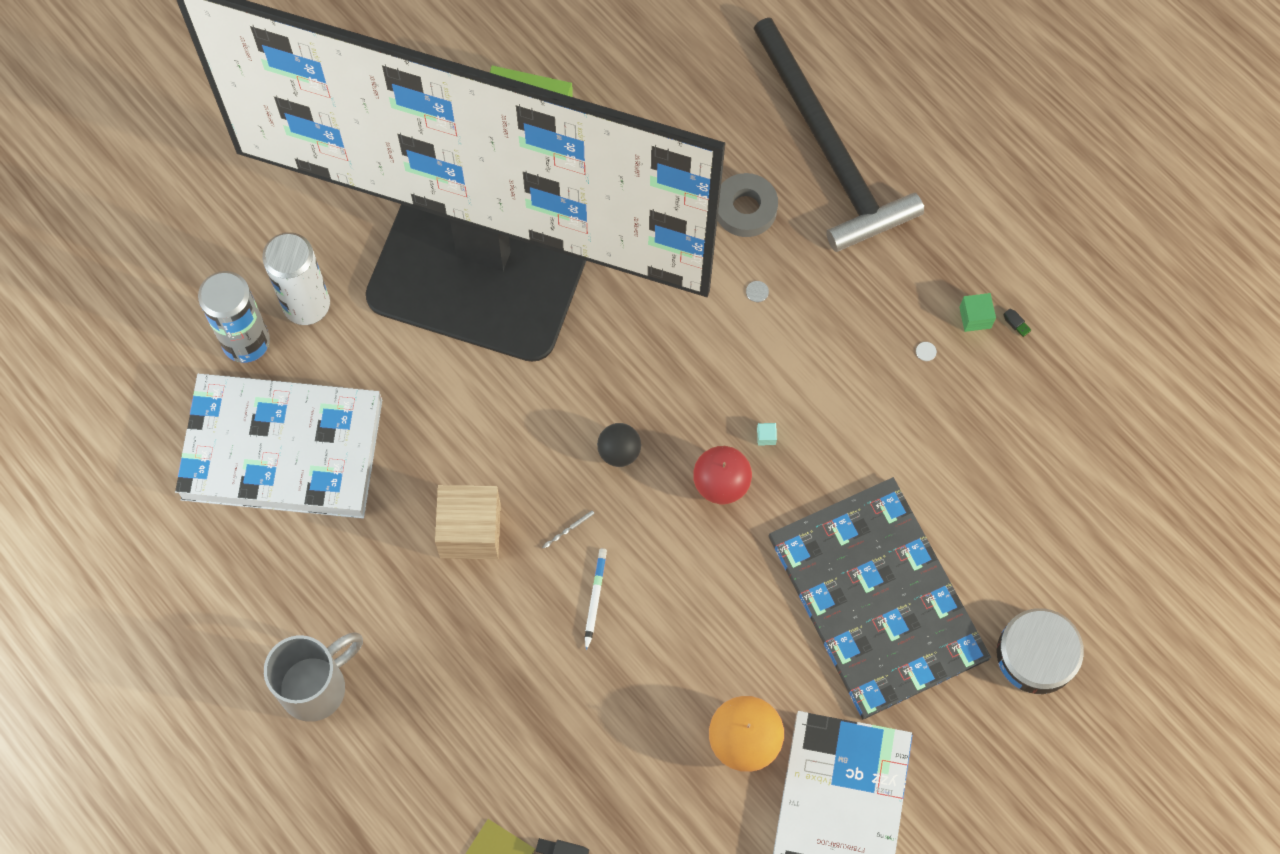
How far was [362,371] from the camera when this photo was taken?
2.140 m

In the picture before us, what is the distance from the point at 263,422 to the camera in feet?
6.851

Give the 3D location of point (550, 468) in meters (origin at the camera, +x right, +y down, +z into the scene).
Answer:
(-0.097, 0.045, 2.104)

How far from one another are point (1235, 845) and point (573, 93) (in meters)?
1.095

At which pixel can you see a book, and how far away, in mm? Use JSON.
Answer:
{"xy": [279, 446], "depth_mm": 2079}

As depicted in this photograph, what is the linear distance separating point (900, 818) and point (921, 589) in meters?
0.239

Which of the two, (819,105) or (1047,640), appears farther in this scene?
(819,105)

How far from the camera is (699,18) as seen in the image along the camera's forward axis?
2.295m

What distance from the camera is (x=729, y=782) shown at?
1.991m

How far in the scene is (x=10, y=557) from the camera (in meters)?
2.065

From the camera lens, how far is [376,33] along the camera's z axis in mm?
2284

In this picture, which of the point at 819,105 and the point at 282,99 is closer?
the point at 282,99

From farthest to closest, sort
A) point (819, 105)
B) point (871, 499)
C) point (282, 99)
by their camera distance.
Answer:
point (819, 105) → point (871, 499) → point (282, 99)

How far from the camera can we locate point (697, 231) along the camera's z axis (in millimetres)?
1894

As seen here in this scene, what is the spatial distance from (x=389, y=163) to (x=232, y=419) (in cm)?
33.5

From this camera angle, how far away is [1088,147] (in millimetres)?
2242

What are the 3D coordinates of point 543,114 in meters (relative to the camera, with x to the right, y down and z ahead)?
(-0.088, -0.284, 1.774)

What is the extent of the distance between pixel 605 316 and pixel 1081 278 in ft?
1.756
